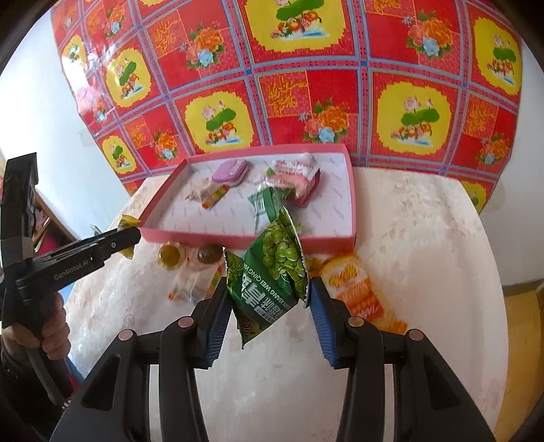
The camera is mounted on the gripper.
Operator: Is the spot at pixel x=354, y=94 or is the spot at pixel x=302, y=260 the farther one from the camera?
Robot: spot at pixel x=354, y=94
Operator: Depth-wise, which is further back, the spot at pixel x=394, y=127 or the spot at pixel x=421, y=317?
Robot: spot at pixel x=394, y=127
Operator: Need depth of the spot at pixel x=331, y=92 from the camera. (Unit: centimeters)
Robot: 22.2
